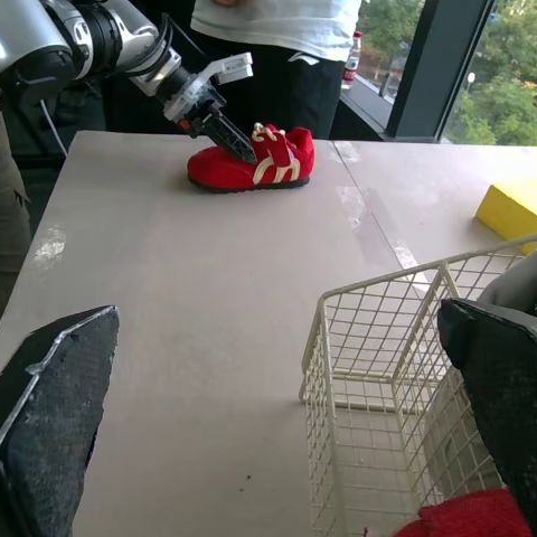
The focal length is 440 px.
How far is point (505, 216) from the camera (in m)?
0.51
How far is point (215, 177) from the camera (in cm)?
51.8
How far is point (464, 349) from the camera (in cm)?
9.4
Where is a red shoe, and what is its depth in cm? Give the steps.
Position in the image: (285, 156)
Edges: (189, 162), (313, 152)
Span in the image = √((313 - 189)² + (162 - 152)²) = 124 px
Real span ≈ 15.3 cm
Distance from the camera = focal length × real span / span in the image = 440 × 15.3 / 124 = 54.3 cm
